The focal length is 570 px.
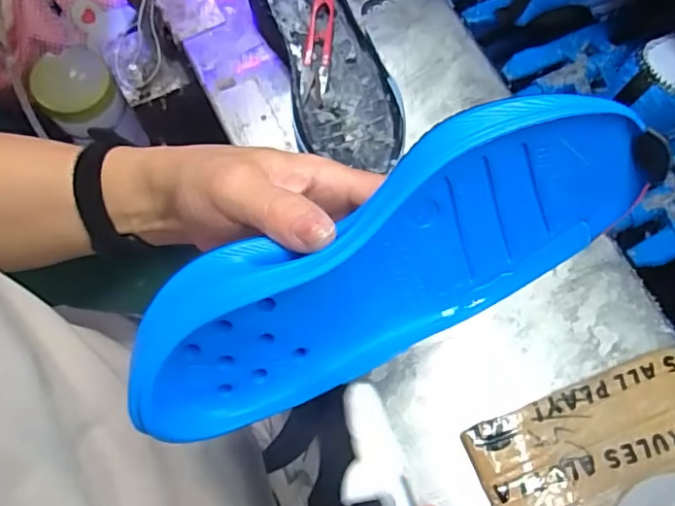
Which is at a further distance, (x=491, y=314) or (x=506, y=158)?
(x=491, y=314)

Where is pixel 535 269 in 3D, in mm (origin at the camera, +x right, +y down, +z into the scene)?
(100, 8, 284)

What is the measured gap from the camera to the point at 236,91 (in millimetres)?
517

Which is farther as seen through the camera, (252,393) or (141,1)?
(141,1)

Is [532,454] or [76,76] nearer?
[532,454]

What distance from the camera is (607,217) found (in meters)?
0.27

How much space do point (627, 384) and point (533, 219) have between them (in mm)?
211

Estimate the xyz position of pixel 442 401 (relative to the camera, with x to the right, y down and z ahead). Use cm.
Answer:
(7.8, 11.0, 41.8)

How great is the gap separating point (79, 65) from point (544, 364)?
52.3cm

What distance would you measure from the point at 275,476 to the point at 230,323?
306 millimetres

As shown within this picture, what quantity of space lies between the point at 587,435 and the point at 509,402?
0.186ft

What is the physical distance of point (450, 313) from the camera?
11.16 inches

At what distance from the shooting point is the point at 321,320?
26.8cm

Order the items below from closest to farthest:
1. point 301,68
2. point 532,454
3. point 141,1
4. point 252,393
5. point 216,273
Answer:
1. point 216,273
2. point 252,393
3. point 532,454
4. point 301,68
5. point 141,1

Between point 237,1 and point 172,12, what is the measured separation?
0.06m

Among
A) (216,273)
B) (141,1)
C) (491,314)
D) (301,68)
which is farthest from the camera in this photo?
(141,1)

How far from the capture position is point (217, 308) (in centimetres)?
23.6

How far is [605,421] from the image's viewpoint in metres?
0.40

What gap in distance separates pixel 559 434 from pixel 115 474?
0.955ft

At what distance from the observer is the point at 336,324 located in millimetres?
272

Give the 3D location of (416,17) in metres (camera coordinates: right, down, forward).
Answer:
(0.074, -0.221, 0.538)

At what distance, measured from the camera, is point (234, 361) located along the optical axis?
0.873ft

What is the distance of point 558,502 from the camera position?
38.3 centimetres
